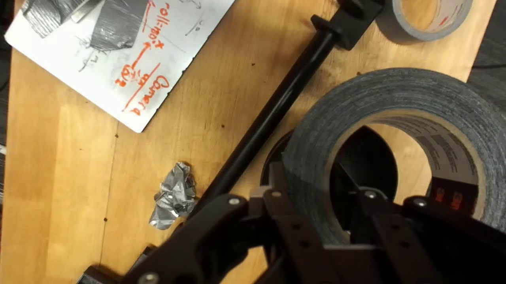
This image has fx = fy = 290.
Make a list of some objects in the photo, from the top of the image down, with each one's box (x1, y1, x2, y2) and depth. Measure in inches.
gray duct tape roll: [376, 0, 472, 44], 14.0 in
small whiteboard: [5, 0, 234, 133], 14.9 in
black metal rod: [189, 30, 336, 218], 13.8 in
gray duct tape roll: [283, 68, 506, 244], 5.6 in
crumpled silver foil: [149, 162, 196, 230], 14.5 in

